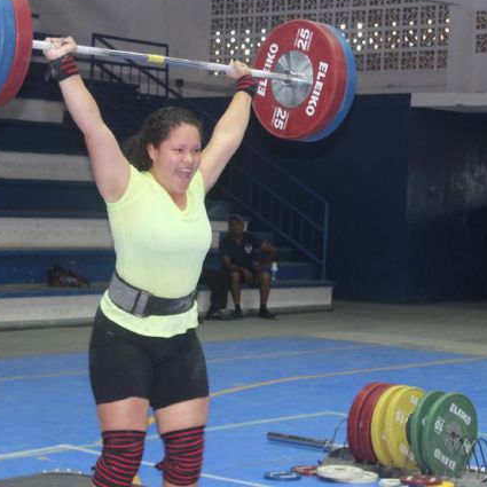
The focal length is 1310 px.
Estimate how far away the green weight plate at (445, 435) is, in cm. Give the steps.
Opposite edges: (460, 393), (436, 475)
Physical size: about 38.5 cm
Size in pixels = sqrt((460 - 436)^2 + (475 - 393)^2) = 85 px
Distance from the camera = focal length * physical size / size in pixels = 1310 * 38.5 / 85 = 593.4 cm
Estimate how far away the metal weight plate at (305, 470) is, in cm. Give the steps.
Opposite edges: (290, 470), (317, 470)
Physical size: about 12.4 cm
Size in pixels = 317 - 290 = 27 px
Distance from the camera = focal length * physical size / size in pixels = 1310 * 12.4 / 27 = 601.6 cm
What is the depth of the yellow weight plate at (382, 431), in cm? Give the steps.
Opposite edges: (398, 384), (381, 464)
Physical size: about 37.3 cm
Size in pixels = sqrt((398 - 381)^2 + (464 - 384)^2) = 82 px
Distance from the camera = focal length * physical size / size in pixels = 1310 * 37.3 / 82 = 595.9 cm
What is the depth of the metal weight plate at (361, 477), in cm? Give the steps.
Opposite edges: (348, 480), (378, 480)
Physical size: about 13.6 cm
Size in pixels = 378 - 348 = 30 px
Distance from the camera = focal length * physical size / size in pixels = 1310 * 13.6 / 30 = 593.9 cm
